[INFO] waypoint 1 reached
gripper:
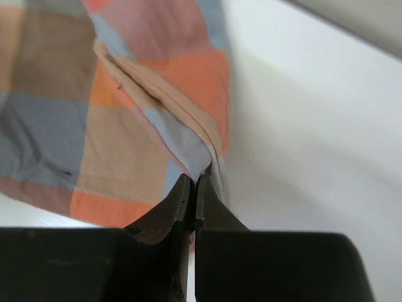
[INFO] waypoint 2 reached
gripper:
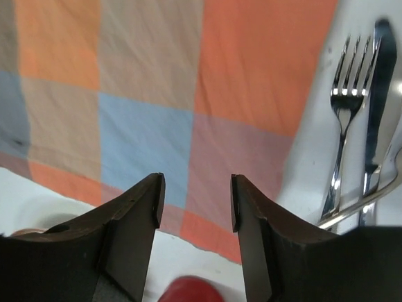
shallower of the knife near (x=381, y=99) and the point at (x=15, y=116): the knife near (x=381, y=99)
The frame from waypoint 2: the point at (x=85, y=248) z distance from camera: 0.062 m
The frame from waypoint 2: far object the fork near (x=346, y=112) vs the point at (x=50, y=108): the point at (x=50, y=108)
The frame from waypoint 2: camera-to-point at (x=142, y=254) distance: 0.113 m
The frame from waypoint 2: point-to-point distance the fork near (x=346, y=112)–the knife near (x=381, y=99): 0.025 m
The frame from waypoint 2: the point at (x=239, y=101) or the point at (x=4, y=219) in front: the point at (x=239, y=101)
